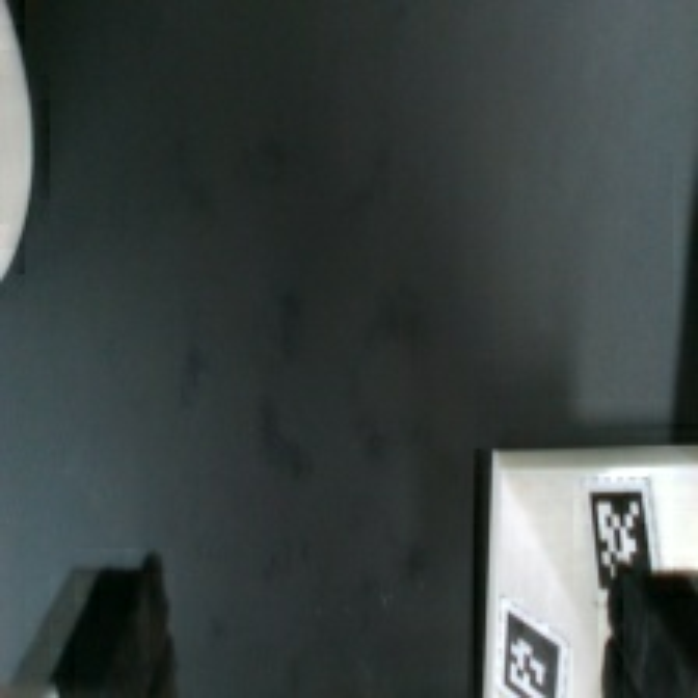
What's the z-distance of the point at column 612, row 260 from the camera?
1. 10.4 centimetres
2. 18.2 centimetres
2
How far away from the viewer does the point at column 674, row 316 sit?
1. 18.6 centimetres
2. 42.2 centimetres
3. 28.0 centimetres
1
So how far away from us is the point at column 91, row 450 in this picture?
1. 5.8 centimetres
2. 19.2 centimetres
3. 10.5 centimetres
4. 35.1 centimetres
2
